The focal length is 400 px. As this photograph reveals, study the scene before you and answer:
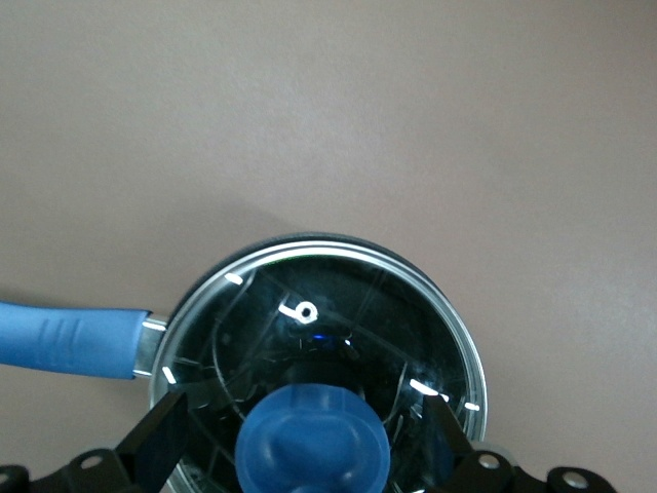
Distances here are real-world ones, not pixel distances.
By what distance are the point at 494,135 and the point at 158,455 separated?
275 mm

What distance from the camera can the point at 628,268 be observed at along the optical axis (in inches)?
11.56

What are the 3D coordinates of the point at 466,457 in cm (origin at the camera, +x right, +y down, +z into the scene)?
(3.7, 5.6, 10.8)

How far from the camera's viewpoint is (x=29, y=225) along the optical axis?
277mm

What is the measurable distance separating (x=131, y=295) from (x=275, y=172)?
135 mm

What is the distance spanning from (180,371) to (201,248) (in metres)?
0.114

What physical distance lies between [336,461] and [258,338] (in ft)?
0.214

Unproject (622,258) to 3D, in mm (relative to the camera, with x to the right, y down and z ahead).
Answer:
(216, 5, 293)

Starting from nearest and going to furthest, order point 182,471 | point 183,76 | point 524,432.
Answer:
point 182,471, point 183,76, point 524,432

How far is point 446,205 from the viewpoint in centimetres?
28.5

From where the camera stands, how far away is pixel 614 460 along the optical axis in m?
0.306

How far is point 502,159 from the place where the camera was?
0.930 ft

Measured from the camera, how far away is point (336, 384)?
0.171 metres

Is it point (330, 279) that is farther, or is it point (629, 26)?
point (629, 26)

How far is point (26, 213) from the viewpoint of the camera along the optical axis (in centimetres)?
27.6

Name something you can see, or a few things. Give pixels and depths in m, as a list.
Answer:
- blue knob [313, 447]: 0.143 m

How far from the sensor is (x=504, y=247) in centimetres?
28.9

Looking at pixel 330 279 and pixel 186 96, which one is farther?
pixel 186 96
